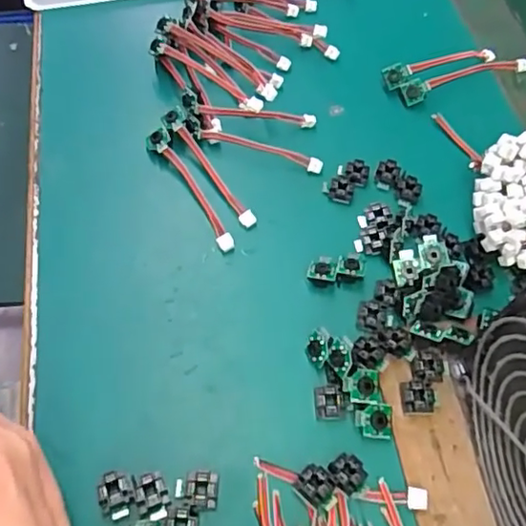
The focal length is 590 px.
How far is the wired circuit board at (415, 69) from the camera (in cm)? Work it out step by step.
Opposite edges: (383, 86), (493, 51)
Actual size ≈ 7.8 cm
Size in pixels = sqrt((493 - 383)^2 + (86 - 51)^2) = 115 px
Depth = focal length * actual size / size in pixels = 590 * 7.8 / 115 = 40.0 cm
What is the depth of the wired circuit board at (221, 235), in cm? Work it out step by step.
Opposite edges: (152, 131), (228, 253)
Actual size ≈ 8.3 cm
Size in pixels = sqrt((228 - 152)^2 + (253 - 131)^2) = 144 px
Depth = focal length * actual size / size in pixels = 590 * 8.3 / 144 = 34.0 cm
